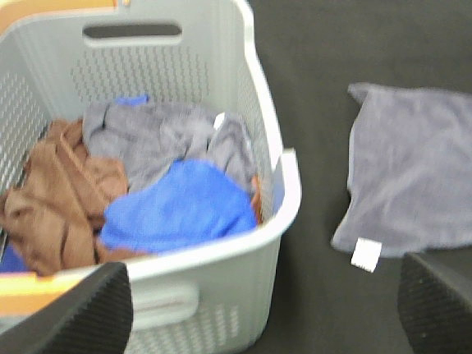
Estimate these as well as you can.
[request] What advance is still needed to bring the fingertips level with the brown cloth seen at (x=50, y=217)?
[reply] It's 23.7 cm.
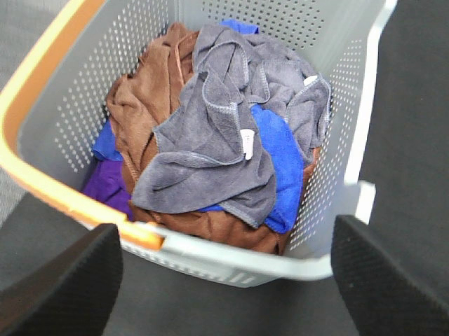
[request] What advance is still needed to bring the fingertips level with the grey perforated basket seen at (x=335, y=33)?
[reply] It's 37.3 cm.
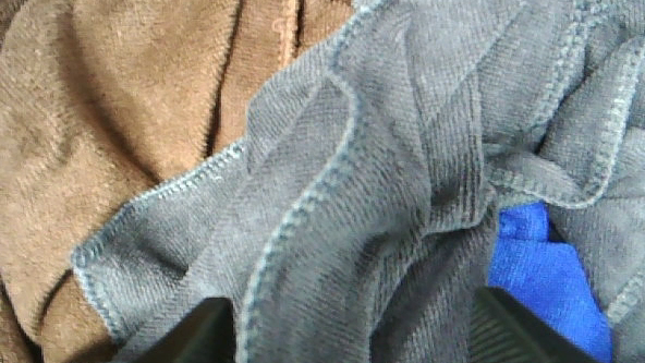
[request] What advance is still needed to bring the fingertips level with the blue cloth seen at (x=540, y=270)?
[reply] It's 4.9 cm.
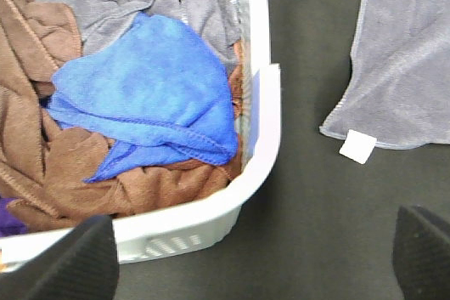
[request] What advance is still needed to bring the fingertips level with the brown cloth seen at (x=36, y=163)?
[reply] It's 18.8 cm.
